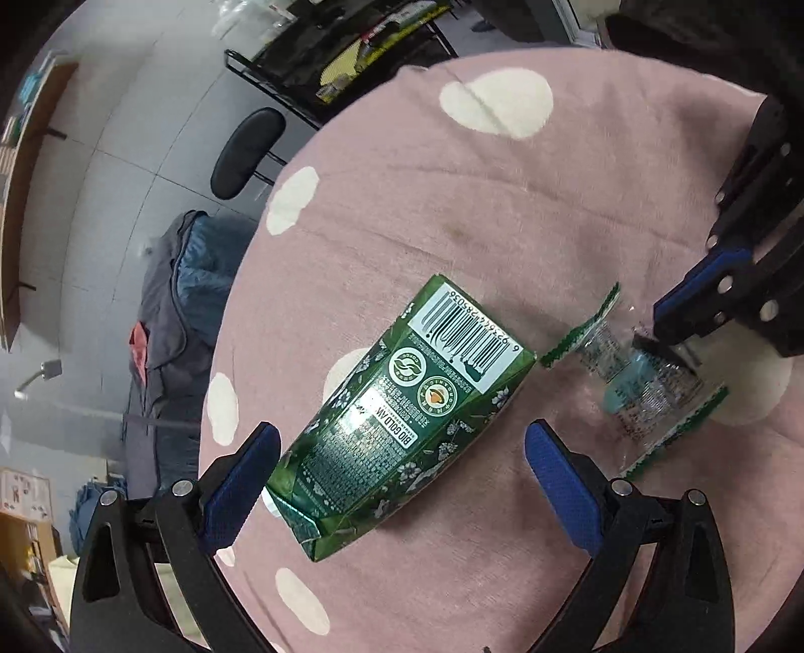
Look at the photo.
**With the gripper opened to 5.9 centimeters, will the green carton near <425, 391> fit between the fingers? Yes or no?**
yes

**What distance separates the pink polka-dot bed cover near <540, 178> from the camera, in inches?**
about 5.1 inches

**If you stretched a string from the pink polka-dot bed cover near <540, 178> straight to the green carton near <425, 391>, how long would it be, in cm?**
about 12.0 centimeters

